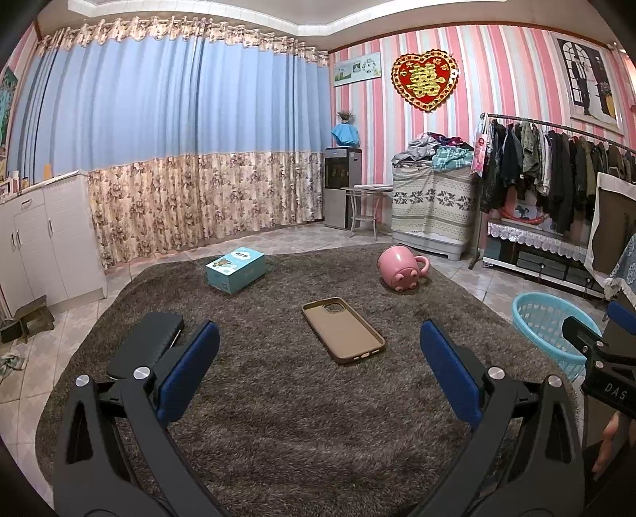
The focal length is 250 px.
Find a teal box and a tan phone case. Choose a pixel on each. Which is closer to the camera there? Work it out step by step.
Teal box: at (241, 266), depth ~ 46.3 cm
Tan phone case: at (348, 336), depth ~ 33.6 cm
Comparison: 33.6 < 46.3
Closer to the camera: tan phone case
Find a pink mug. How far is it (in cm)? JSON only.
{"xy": [400, 271], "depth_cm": 44.4}
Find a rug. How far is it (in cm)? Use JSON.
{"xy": [286, 431], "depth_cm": 18.9}
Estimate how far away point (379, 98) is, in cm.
255.4
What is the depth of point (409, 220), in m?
2.223
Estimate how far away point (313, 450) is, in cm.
16.9
